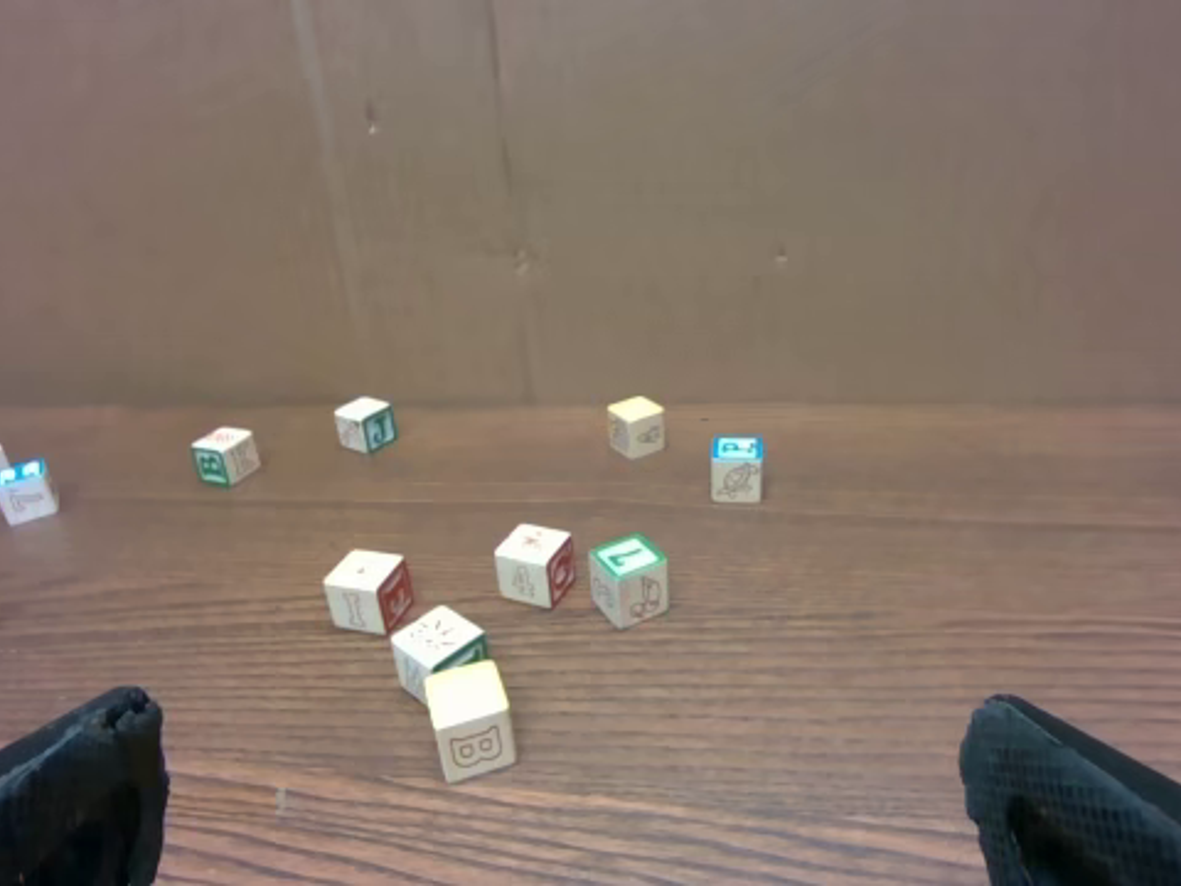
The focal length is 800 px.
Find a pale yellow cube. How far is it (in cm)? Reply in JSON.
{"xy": [468, 700], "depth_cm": 31.3}
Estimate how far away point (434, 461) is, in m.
0.573
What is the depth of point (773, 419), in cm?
58.8
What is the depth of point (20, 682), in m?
0.387
